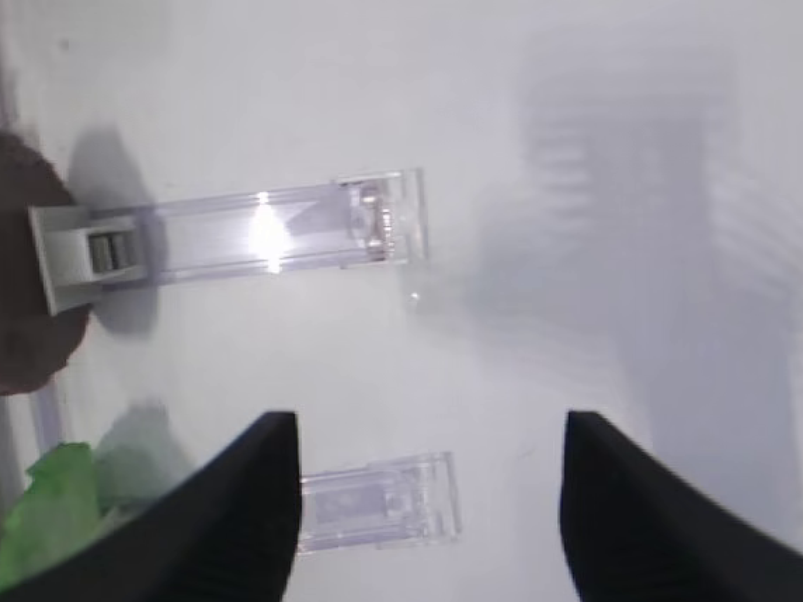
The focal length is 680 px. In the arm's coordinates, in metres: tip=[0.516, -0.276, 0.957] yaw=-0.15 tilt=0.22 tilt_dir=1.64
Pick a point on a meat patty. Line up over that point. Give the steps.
Meat patty: pixel (14, 265)
Spot straight below the gripper: (448, 309)
Gap right in the picture: about -0.144 m
Gap up in the picture: about 0.023 m
Picture right, in the arm's axes = (cos(yaw), sin(yaw)) = (cos(-0.15), sin(-0.15)) = (0.989, -0.149)
Picture up, in the arm's axes = (-sin(yaw), cos(yaw)) = (0.149, 0.989)
Move = gap right * picture right + gap up * picture up = -0.144 * (0.989, -0.149) + 0.023 * (0.149, 0.989) = (-0.139, 0.044) m
New position = tip + move = (0.516, -0.276) + (-0.139, 0.044) = (0.377, -0.232) m
Length of the move = sqrt((-0.139)^2 + 0.044^2) = 0.146 m
Already lined up (within 0.02 m)? 0.146 >= 0.02, so no
